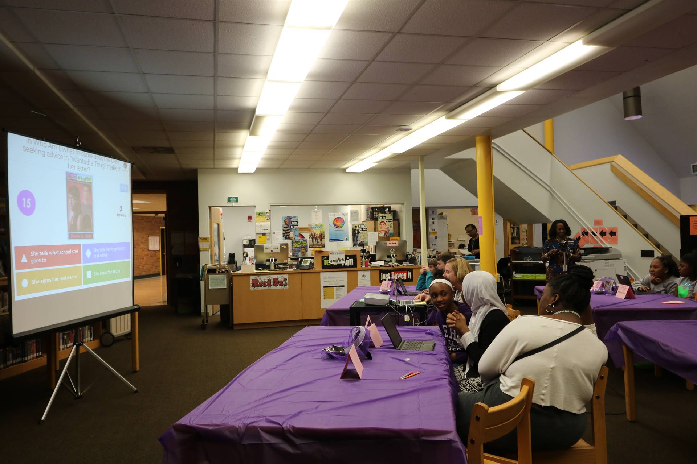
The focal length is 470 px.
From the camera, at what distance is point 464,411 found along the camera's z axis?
2127mm

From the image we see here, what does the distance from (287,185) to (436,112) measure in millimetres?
4963

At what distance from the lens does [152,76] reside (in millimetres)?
4312

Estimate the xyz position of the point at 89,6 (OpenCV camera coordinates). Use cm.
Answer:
(-165, -144, 297)

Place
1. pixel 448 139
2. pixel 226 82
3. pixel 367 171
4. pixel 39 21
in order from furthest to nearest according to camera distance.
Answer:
pixel 367 171 → pixel 448 139 → pixel 226 82 → pixel 39 21

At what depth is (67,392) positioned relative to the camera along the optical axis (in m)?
4.65

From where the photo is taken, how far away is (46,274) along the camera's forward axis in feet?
12.3

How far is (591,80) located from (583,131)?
28.4ft

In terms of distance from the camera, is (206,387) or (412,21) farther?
(206,387)

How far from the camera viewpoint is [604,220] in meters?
8.84

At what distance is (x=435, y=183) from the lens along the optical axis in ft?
41.8

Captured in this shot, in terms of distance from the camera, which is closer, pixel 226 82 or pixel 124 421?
pixel 124 421

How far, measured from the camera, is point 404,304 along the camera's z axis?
441 centimetres

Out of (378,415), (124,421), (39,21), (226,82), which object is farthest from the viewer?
(226,82)

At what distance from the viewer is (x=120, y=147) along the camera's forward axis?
753cm

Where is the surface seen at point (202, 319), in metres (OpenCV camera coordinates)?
(-2.66, 1.60, 8.54)

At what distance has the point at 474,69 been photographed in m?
4.39

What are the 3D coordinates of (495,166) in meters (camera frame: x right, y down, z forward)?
(2.90, -1.29, 9.21)

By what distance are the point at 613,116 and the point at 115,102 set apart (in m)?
11.6

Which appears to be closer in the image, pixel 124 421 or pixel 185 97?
pixel 124 421

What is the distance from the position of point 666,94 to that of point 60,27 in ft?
36.5

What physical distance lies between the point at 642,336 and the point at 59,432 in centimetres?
432

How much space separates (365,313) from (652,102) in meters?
9.59
